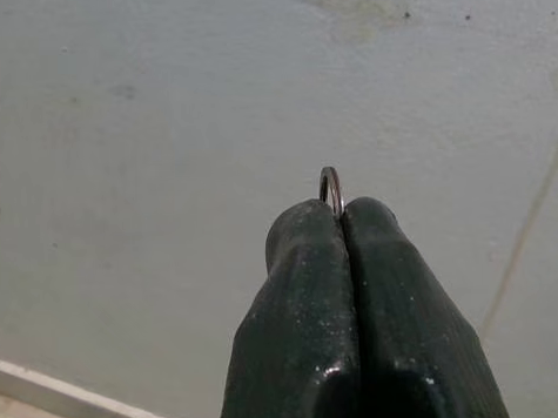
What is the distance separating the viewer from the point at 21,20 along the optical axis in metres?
0.550

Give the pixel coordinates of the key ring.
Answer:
(330,184)

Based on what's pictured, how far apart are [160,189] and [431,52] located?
360 mm

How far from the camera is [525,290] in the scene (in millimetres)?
533

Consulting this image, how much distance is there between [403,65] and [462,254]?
8.85 inches

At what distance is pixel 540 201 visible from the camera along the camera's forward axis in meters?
0.483

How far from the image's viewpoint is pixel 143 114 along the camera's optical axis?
0.564m

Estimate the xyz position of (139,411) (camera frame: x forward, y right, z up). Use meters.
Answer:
(0.851, -0.244, -0.355)

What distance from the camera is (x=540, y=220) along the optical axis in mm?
492

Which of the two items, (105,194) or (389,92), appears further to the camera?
(105,194)

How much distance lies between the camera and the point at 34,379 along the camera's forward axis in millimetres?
883

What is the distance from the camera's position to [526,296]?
0.537m

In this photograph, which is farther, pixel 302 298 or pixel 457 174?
pixel 457 174

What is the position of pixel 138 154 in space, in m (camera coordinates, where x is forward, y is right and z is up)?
(0.592, -0.173, 0.068)

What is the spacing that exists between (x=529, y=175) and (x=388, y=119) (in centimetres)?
15.6

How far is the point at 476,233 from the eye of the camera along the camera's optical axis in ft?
1.699

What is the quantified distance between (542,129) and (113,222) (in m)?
0.532

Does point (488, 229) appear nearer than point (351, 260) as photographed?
No
